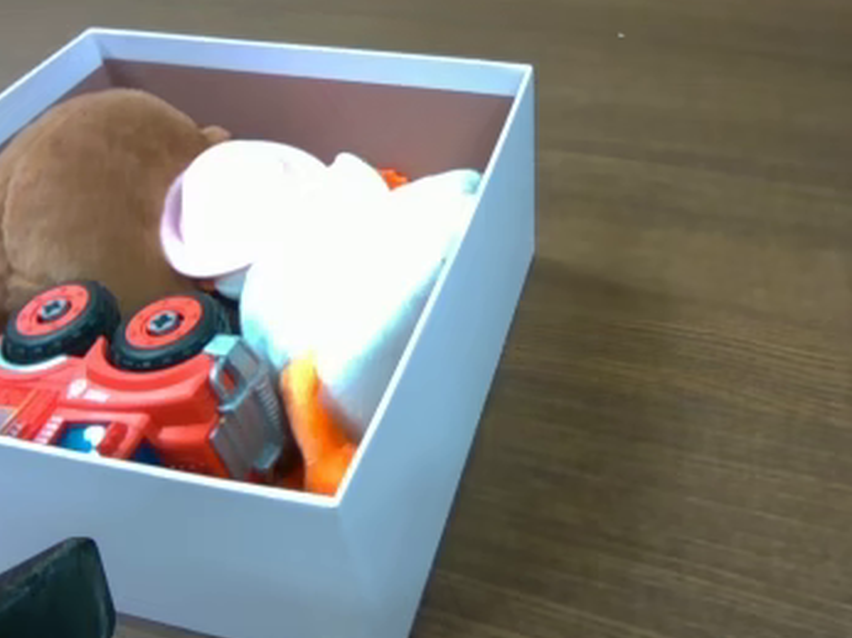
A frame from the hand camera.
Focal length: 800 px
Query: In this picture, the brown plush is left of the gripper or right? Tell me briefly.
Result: Confirmed: left.
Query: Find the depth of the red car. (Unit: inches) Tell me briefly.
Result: Depth: 8.6 in.
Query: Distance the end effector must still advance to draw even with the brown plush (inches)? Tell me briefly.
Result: 7.0 in forward.
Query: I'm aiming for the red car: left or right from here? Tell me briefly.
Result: Going by the photo, left.
